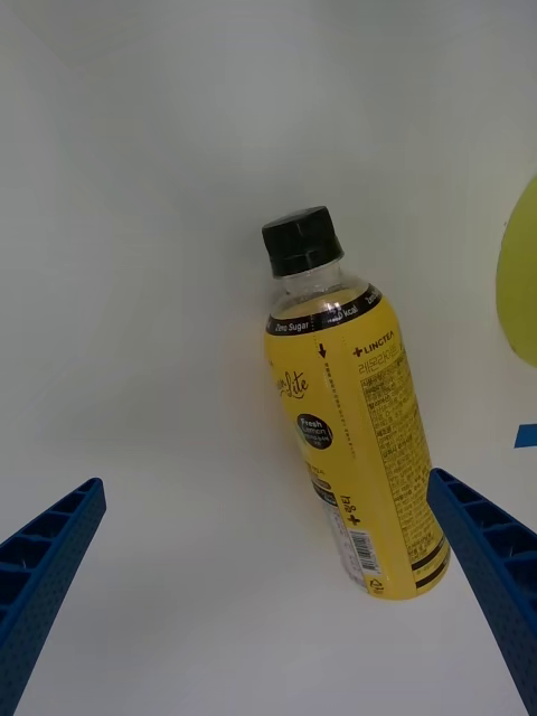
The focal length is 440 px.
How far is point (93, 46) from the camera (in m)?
0.172
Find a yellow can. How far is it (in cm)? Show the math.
Position in the image: (348, 418)
Opposite edges: (292, 424), (413, 387)
Apparent span = √((413 - 292)² + (424 - 387)²) = 127 px
Real span ≈ 5.8 cm
Distance = focal length · real span / apparent span = 440 · 5.8 / 127 = 20.1 cm
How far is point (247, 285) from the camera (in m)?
0.221
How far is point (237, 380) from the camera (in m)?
0.232
